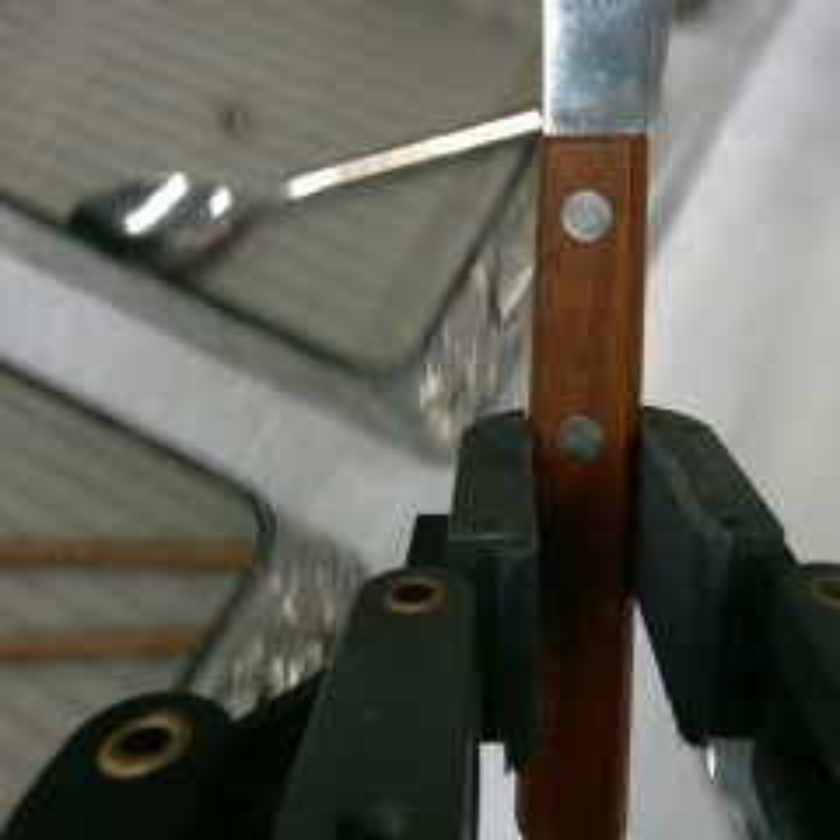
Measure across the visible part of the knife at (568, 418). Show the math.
True size ≈ 1.2 cm
Edges: (528, 417), (637, 421)
Apparent size = √((637 - 528)² + (421 - 417)²) = 109 px
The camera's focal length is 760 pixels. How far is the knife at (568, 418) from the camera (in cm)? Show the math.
Depth = focal length · true size / apparent size = 760 · 1.2 / 109 = 8.4 cm
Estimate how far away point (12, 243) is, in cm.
25.5
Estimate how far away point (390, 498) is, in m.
0.22
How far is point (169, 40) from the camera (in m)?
0.28
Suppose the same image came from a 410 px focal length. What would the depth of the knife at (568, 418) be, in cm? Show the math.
Depth = focal length · true size / apparent size = 410 · 1.2 / 109 = 4.5 cm
